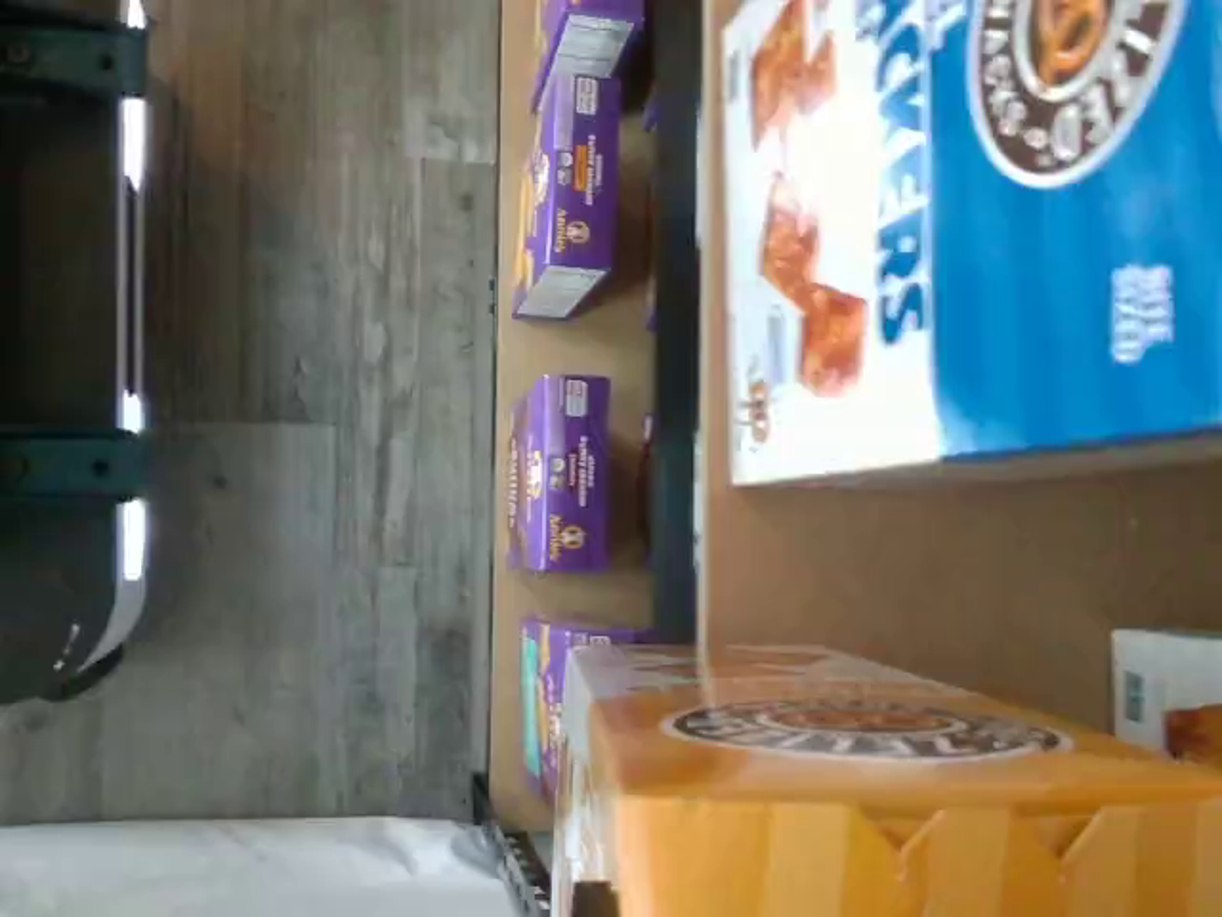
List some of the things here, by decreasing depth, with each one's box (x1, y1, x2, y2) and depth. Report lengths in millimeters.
1. purple snack box: [521, 619, 651, 799]; 869 mm
2. purple snack box: [514, 75, 621, 319]; 809 mm
3. purple snack box: [508, 374, 609, 571]; 793 mm
4. small white box: [1113, 630, 1222, 766]; 348 mm
5. blue pretzel box: [724, 0, 1222, 483]; 210 mm

